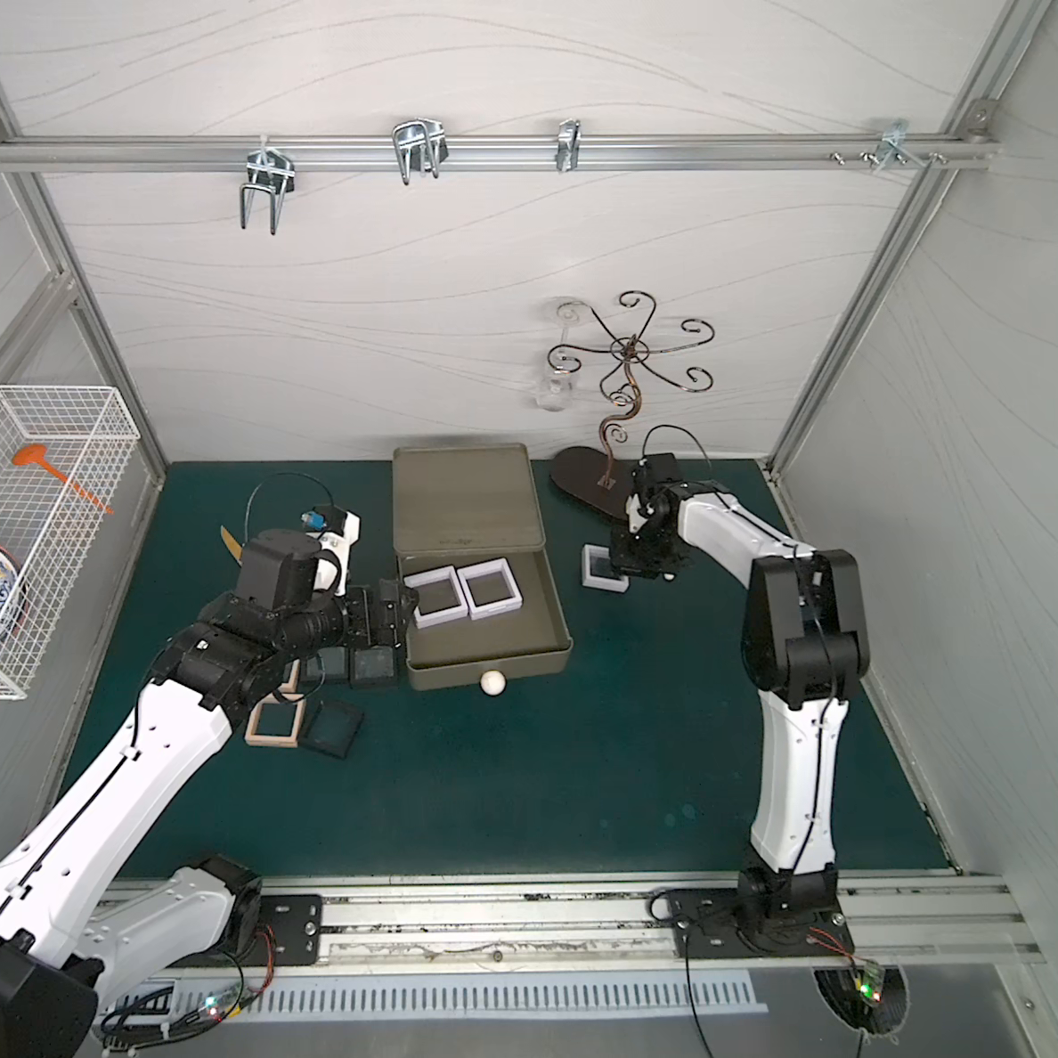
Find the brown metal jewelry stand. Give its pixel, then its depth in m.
(602, 481), 1.187 m
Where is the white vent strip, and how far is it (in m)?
(153, 1000), 0.731 m
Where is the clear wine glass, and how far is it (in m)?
(565, 314), 0.974 m
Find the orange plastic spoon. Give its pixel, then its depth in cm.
(32, 454), 79.9 cm
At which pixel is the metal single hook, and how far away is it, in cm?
(566, 157), 79.2 cm
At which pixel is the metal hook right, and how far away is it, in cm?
(893, 139), 78.0 cm
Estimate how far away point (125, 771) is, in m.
0.455
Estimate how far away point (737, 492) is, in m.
1.207
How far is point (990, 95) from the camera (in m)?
0.777
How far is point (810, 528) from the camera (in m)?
1.202
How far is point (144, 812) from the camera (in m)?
0.456
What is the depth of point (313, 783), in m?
0.898
